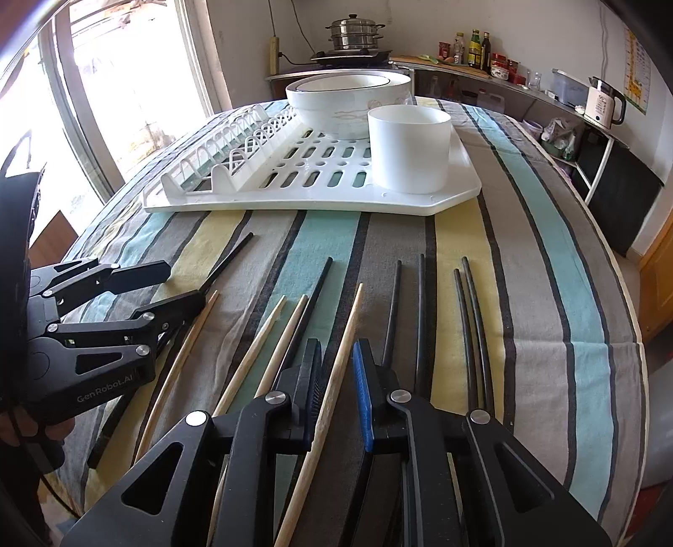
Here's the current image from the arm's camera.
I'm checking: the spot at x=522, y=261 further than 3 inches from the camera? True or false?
True
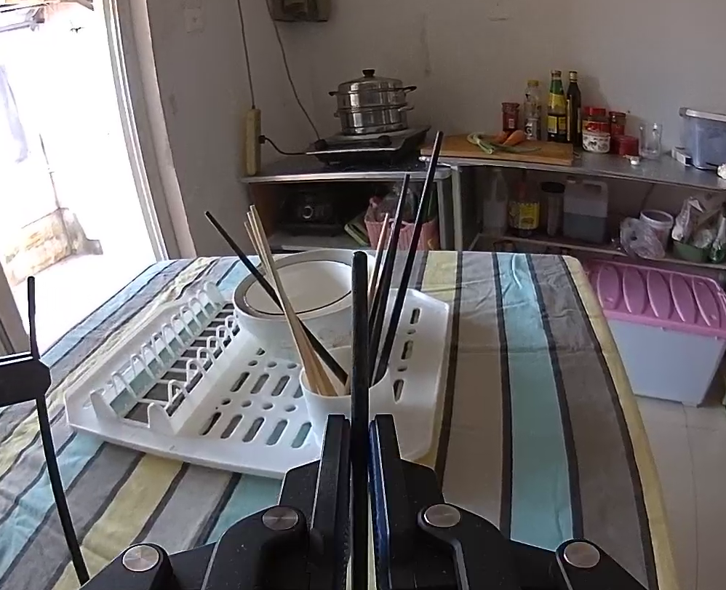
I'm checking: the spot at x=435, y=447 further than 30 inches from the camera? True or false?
False
